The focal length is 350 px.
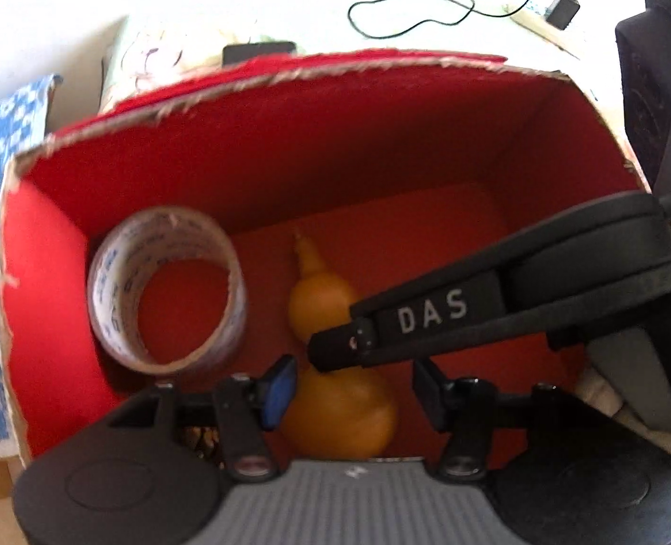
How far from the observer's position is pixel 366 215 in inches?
9.55

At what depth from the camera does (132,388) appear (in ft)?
0.556

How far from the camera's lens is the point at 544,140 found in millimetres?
188

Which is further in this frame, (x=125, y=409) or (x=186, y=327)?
(x=186, y=327)

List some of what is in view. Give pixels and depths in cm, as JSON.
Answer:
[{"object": "tape roll", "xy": [166, 293], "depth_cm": 21.3}, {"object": "black phone", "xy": [258, 51], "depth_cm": 27.8}]

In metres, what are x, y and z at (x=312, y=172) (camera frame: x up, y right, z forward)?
(0.056, -0.013, 0.191)

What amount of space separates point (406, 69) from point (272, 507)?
0.531 feet

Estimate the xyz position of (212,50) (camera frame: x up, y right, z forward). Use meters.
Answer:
(0.219, -0.124, 0.283)

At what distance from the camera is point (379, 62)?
13.0cm

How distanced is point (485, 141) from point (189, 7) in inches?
14.57

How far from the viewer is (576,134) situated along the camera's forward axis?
6.40 inches

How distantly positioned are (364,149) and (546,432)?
163 millimetres

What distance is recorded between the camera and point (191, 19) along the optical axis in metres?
0.296

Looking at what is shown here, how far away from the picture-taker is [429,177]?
0.240 meters

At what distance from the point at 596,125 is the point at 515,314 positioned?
168 millimetres

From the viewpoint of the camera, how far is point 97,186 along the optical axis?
0.132 meters

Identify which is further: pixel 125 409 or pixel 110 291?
pixel 110 291
